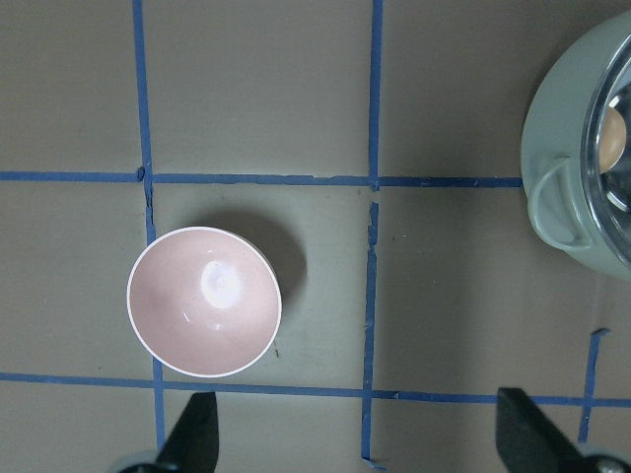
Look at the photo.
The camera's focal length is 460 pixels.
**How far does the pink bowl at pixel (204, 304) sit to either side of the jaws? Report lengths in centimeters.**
left by 13.9 cm

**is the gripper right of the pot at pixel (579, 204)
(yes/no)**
no

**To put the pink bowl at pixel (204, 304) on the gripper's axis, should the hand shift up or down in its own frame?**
down

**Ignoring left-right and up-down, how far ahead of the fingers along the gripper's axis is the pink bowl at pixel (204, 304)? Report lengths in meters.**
approx. 0.332 m

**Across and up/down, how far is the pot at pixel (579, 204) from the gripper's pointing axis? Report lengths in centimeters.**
right by 18.2 cm / up by 6.2 cm

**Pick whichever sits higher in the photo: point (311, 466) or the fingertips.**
the fingertips

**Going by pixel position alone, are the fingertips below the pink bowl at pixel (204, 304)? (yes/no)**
yes

